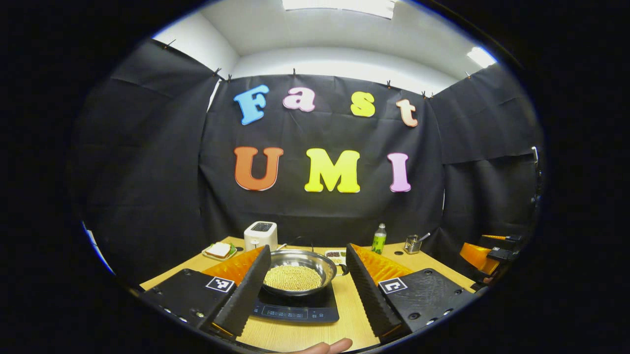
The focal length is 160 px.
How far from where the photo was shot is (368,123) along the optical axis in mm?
1021

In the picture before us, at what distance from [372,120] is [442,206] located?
935 millimetres

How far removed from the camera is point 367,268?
0.316 ft

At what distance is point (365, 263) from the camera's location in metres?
0.106

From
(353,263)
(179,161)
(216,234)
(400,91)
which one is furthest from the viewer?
(400,91)

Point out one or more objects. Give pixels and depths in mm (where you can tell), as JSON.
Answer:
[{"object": "induction cooktop", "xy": [296, 308]}, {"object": "counter", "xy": [352, 305]}, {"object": "green bottle", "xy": [378, 239], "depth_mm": 661}, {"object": "toaster", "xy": [261, 234], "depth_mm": 611}]

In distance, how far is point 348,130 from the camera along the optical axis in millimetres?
1008

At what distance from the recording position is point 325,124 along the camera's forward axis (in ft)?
3.295

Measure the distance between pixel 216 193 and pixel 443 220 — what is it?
1607 millimetres

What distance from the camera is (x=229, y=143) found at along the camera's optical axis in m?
0.934

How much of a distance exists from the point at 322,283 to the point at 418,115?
1476mm

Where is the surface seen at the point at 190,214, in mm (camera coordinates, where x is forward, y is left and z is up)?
(737, 767, -250)

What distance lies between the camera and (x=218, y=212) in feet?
2.932

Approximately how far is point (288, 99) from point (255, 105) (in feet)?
0.818

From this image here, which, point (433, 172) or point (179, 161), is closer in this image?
point (179, 161)

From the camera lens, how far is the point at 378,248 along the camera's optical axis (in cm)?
65.5

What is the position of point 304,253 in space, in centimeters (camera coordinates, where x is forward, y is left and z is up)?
(51.9, 3.2, -30.9)

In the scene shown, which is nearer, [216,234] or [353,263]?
[353,263]
